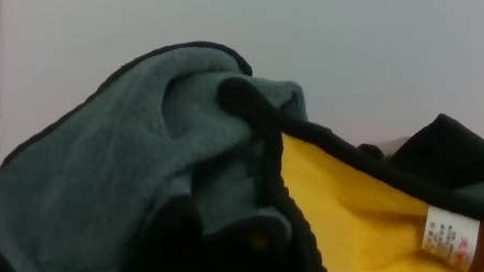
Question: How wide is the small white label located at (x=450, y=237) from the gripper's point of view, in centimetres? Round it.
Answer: around 2 centimetres

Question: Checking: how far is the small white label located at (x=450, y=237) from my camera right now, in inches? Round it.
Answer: around 11 inches

